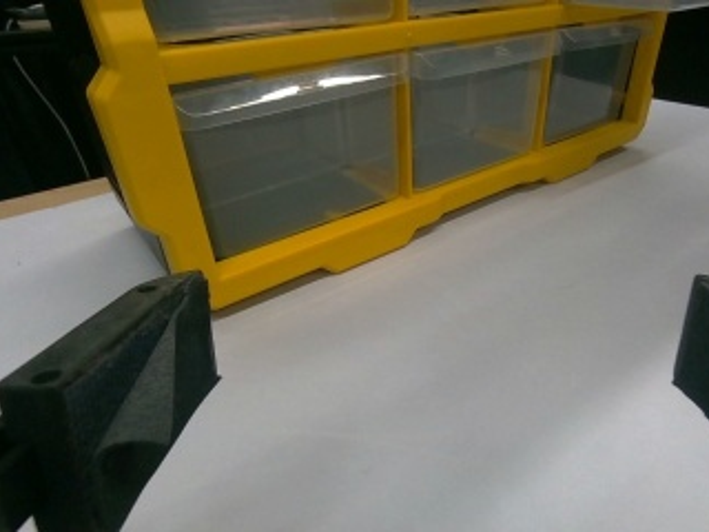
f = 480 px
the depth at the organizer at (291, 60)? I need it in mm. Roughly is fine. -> Approximately 207 millimeters.
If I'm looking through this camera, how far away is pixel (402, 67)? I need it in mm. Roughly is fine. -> Approximately 242 millimeters.
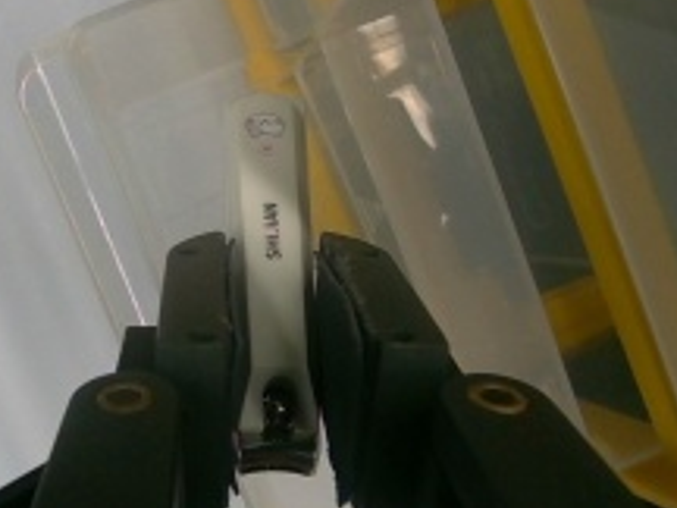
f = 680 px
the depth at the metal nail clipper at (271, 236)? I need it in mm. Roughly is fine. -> Approximately 102 millimeters.
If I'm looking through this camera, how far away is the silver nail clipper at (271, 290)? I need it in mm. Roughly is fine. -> Approximately 99 millimeters.
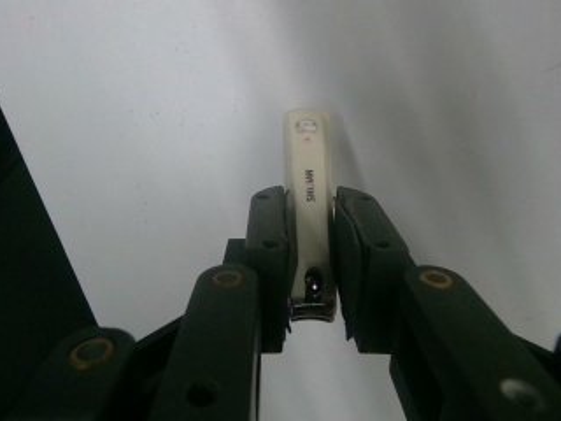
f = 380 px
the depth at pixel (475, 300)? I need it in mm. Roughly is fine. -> Approximately 65 millimeters.
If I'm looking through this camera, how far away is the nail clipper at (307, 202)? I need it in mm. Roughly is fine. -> Approximately 97 millimeters.
